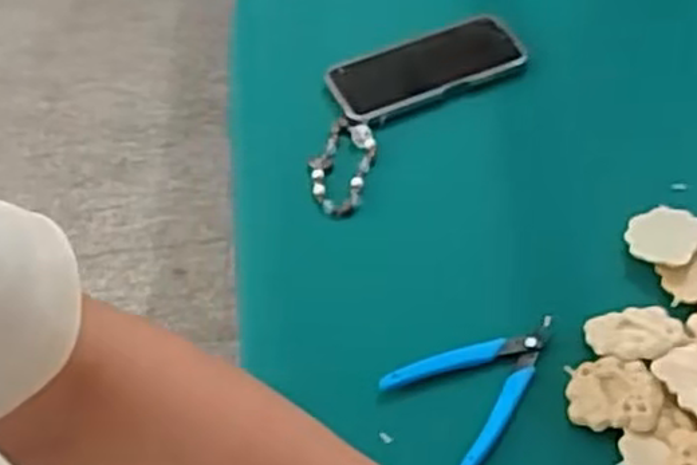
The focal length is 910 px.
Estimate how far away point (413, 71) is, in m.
0.797
